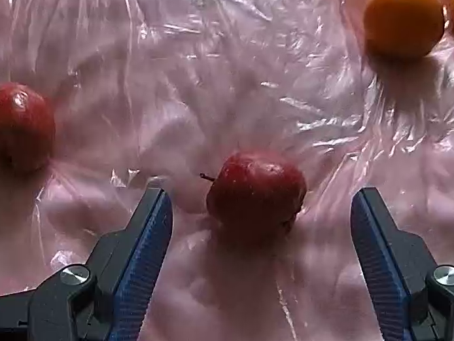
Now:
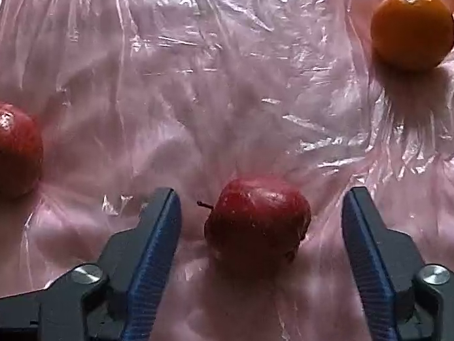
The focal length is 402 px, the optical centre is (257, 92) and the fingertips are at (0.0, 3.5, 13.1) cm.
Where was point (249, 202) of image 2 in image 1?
[248, 173]
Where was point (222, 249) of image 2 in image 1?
[223, 219]
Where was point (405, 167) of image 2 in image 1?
[396, 147]
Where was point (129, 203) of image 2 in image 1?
[136, 177]
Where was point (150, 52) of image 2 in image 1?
[156, 39]
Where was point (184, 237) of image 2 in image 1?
[185, 214]
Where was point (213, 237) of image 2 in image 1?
[215, 209]
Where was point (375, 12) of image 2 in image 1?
[367, 5]
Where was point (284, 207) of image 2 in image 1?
[281, 177]
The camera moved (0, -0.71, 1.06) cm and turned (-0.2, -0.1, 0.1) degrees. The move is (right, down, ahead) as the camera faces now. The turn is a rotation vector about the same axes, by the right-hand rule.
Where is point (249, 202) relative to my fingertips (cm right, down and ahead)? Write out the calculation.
Match in image 1: (248, 173)
Lens distortion: too large to triangulate
Depth by eye ~ 11.4 cm
Right of the camera = (x - centre x) * depth / focal length = (249 - 257) * 11.4 / 402 = -0.2 cm
Down from the camera = (y - centre y) * depth / focal length = (202 - 92) * 11.4 / 402 = 3.1 cm
Offset = (right, down, depth) - fingertips = (-0.2, 3.1, 11.4) - (0.0, 3.5, 13.1) = (-0.2, -0.4, -1.7) cm
Is that point where the fingertips would close? yes
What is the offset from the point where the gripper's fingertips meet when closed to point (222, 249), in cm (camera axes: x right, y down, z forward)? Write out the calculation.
Match in image 1: (223, 219)
Lens distortion: too large to triangulate
Depth by eye ~ 11.3 cm
Right of the camera ~ -1.1 cm
Down from the camera ~ 4.7 cm
Offset = (right, down, depth) - fingertips = (-1.1, 4.7, 11.3) - (0.0, 3.5, 13.1) = (-1.1, 1.2, -1.8) cm
Is that point where the fingertips would close? yes
